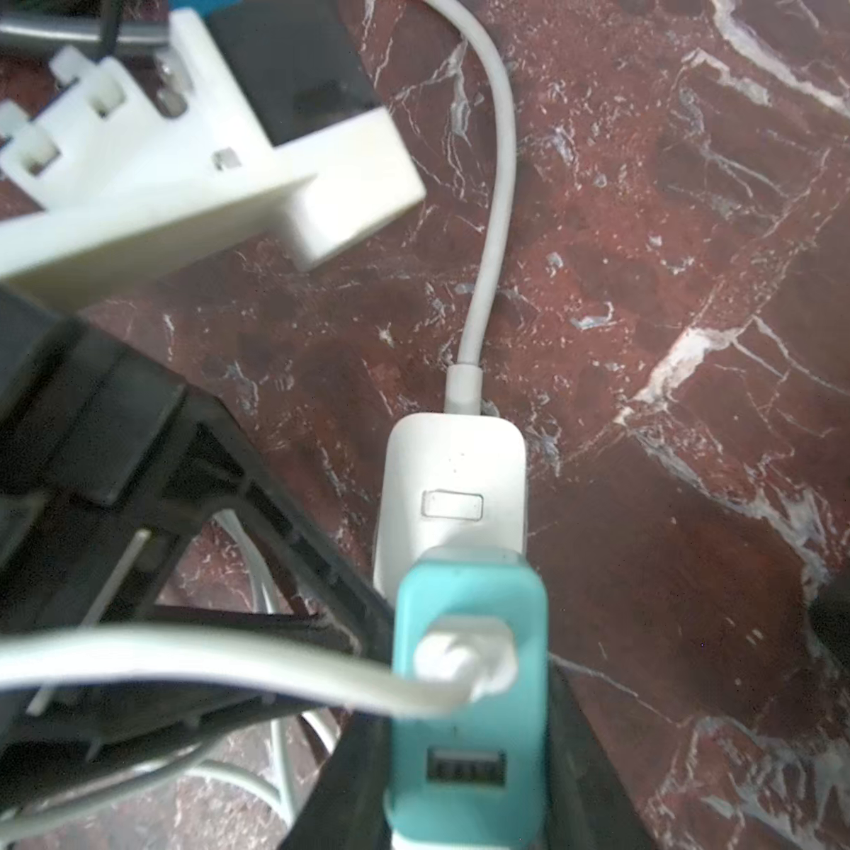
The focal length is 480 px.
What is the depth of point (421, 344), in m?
0.172
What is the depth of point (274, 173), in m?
0.094
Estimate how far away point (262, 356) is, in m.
0.174
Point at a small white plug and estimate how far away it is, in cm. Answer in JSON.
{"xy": [467, 647], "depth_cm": 7.2}
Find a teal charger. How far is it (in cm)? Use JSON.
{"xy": [467, 763], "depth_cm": 7.5}
